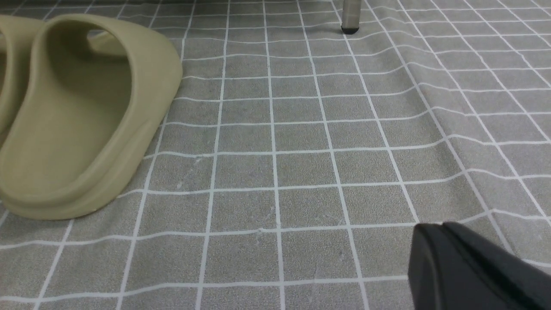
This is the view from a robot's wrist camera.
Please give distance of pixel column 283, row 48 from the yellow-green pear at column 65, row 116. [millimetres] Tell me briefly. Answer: The camera can't see the yellow-green pear from here.
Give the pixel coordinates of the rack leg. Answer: column 351, row 17
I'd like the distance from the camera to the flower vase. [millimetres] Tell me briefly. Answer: I can't spot any flower vase.
